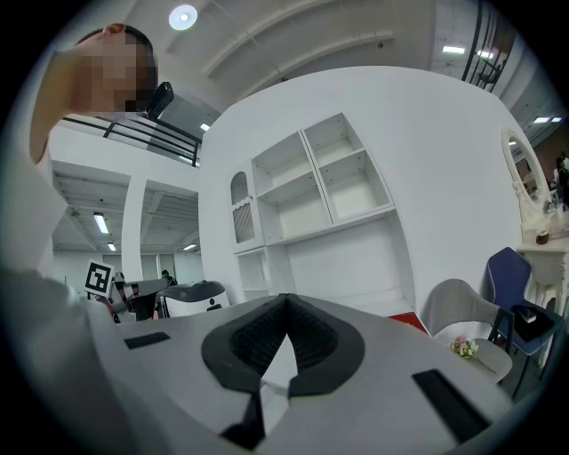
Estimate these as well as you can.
The surface at (330, 254) is at a depth of 2.7 feet.
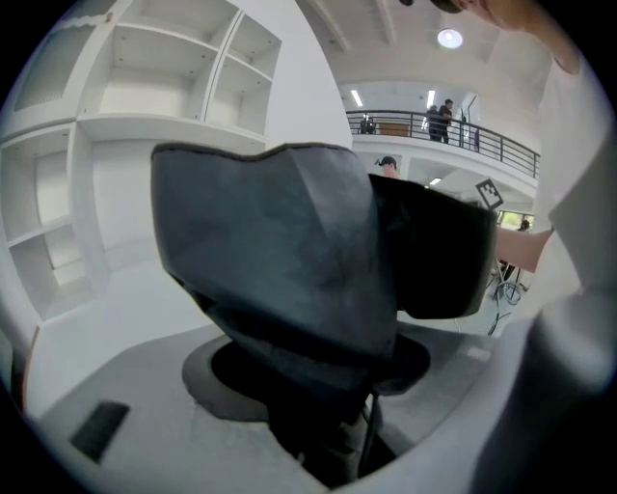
The surface at (357, 143) is at a depth of 11.9 feet.
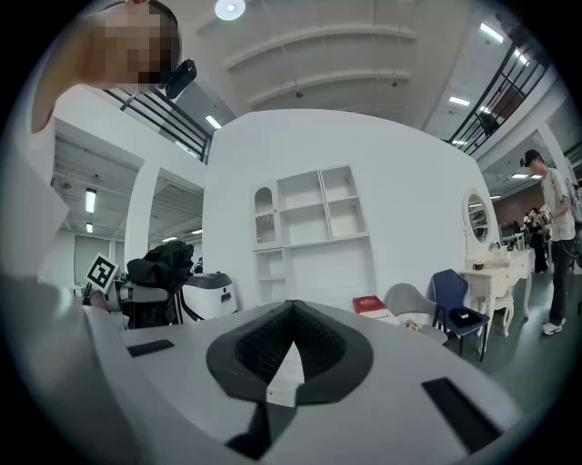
The surface at (255, 189) is at a depth of 4.3 feet.
